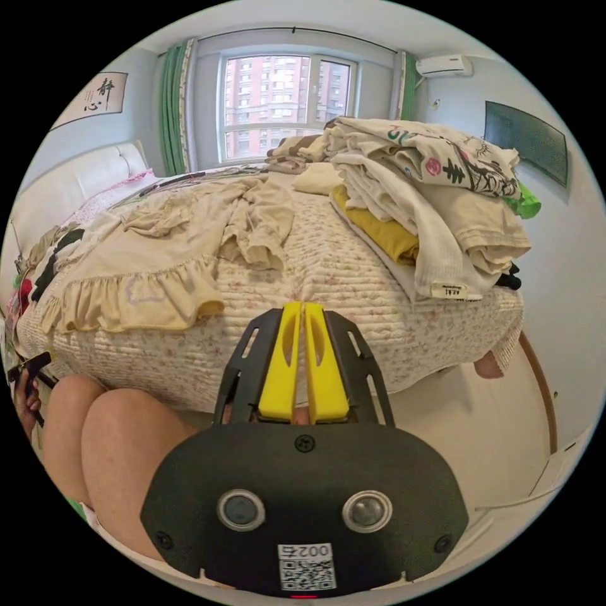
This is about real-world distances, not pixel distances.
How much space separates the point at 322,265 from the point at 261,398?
20.3 cm

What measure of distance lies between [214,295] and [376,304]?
0.195 meters

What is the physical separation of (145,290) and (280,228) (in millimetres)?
219

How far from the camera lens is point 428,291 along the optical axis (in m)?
0.181

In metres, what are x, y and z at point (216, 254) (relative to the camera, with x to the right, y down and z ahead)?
(-0.130, -0.077, 0.234)

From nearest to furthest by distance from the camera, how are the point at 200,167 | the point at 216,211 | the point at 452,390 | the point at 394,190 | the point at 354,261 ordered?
the point at 394,190 < the point at 354,261 < the point at 216,211 < the point at 452,390 < the point at 200,167

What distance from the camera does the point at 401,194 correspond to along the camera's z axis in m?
0.173

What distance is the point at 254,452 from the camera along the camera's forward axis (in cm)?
4.1

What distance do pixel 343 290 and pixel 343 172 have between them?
325 millimetres

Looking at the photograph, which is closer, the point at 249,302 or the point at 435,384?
the point at 249,302

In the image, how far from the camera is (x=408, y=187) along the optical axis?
0.176 meters

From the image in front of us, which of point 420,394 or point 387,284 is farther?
point 420,394

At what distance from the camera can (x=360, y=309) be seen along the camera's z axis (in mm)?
214

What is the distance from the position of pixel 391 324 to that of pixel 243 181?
2.031ft

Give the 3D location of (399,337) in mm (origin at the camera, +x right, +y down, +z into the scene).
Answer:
(128, 41, 223)

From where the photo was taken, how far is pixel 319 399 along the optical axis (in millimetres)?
64

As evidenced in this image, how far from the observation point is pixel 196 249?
230mm

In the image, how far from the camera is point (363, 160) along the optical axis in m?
0.227

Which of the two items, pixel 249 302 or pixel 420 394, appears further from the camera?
pixel 420 394

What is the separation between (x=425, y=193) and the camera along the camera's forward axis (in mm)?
193

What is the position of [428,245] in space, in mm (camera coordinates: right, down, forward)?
(140, -71, 167)

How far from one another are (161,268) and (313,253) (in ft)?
0.711

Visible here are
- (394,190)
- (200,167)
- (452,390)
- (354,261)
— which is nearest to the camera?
(394,190)
